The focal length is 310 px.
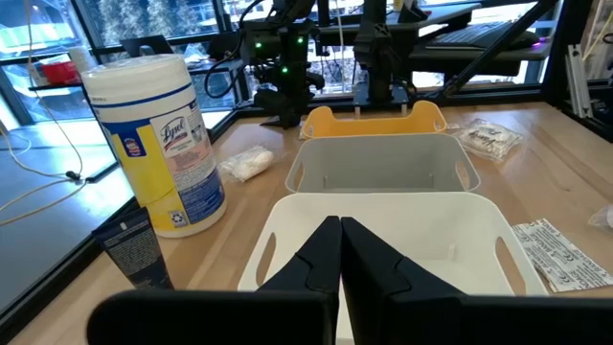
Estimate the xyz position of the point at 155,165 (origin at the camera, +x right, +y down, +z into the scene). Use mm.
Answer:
(-173, -12, 348)

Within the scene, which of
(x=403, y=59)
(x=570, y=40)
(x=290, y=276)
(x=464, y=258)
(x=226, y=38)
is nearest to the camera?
(x=290, y=276)

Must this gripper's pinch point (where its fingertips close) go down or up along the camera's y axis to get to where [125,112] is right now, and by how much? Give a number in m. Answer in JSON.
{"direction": "up", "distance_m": 0.084}

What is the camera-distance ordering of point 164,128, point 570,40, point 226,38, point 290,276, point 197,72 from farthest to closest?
point 226,38 > point 197,72 > point 570,40 > point 164,128 > point 290,276

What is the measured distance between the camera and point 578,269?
28.9 cm

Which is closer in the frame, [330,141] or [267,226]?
[267,226]

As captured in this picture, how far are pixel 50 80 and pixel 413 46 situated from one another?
2.520 m

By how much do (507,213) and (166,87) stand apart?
414mm

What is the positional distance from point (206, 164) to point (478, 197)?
0.305 meters

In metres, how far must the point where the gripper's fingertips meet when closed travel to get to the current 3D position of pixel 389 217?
0.195

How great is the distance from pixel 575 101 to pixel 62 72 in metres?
2.861

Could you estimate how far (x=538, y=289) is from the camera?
0.193 meters

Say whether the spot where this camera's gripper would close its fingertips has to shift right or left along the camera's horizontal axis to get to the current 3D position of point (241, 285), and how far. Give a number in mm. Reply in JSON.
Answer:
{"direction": "left", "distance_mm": 59}

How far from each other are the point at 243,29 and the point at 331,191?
1.129ft

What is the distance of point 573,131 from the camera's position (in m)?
0.532

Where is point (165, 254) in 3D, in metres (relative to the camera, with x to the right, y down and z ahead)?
(-0.176, 0.096, 0.378)

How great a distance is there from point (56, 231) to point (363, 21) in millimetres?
680

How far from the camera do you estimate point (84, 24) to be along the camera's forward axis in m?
3.433

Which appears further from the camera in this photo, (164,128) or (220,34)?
(220,34)

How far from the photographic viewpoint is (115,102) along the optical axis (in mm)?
311

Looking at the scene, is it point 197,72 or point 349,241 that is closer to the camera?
point 349,241

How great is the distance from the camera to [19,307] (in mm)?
309

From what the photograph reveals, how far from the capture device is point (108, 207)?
50.5cm

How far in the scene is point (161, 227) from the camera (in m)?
0.392

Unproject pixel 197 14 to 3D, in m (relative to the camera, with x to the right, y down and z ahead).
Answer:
(-1.171, -1.688, 3.232)

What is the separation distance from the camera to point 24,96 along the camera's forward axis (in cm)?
356.7

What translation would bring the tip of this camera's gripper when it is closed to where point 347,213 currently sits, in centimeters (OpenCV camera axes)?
(2.6, 1.7, 18.7)
